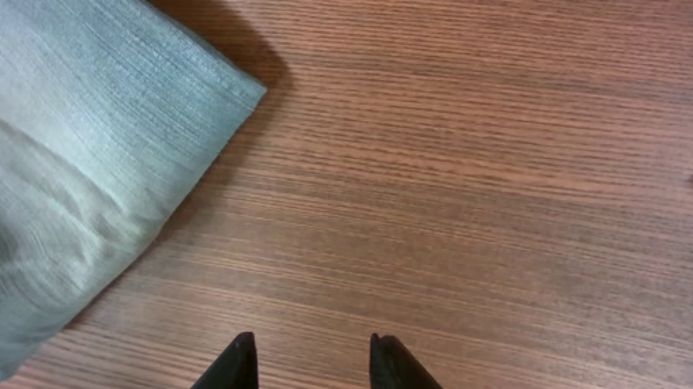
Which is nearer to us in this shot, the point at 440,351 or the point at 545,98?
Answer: the point at 545,98
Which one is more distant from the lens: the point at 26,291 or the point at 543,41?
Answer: the point at 26,291
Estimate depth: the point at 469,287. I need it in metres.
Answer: 0.238 m
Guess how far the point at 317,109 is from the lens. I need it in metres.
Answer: 0.226 m
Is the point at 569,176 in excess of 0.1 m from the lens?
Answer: yep
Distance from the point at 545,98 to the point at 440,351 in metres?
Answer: 0.144 m
